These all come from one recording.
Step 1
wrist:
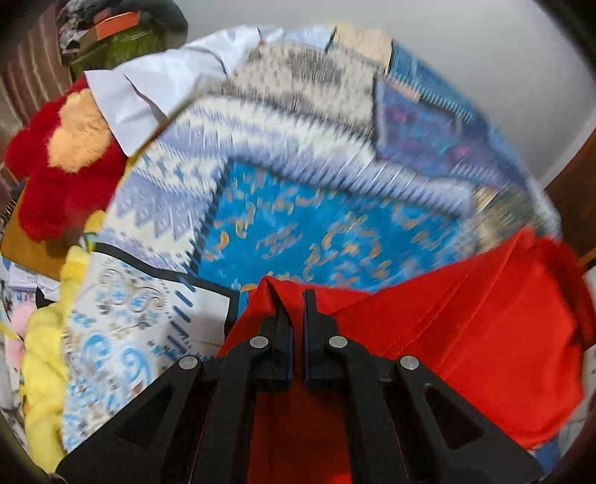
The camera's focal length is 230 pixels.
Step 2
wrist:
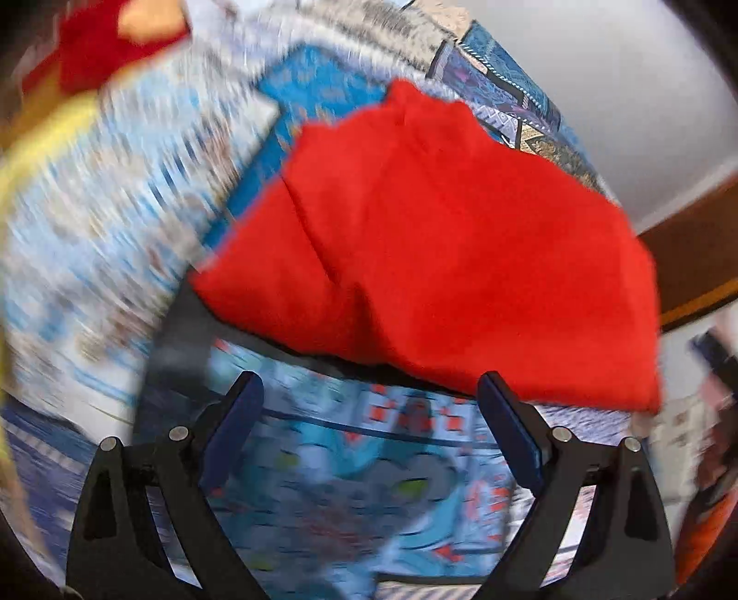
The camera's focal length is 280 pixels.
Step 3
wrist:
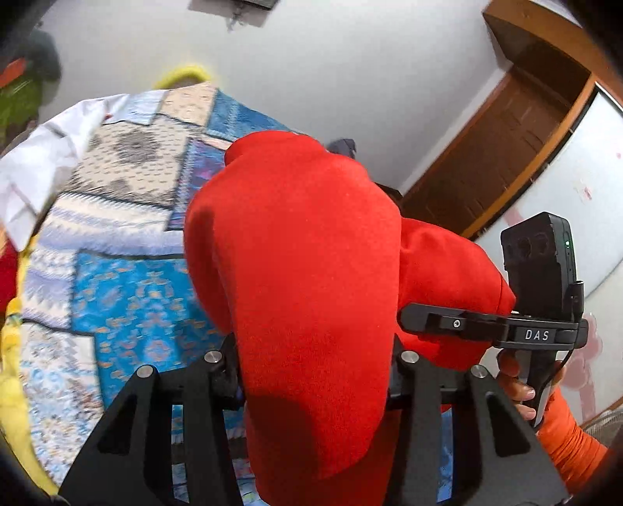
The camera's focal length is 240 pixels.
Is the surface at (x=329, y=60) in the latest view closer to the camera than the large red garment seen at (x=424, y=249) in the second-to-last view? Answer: no
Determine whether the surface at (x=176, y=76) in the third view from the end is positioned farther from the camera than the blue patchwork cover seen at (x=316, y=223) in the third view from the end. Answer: yes
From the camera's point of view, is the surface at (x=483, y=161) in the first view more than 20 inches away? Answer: no
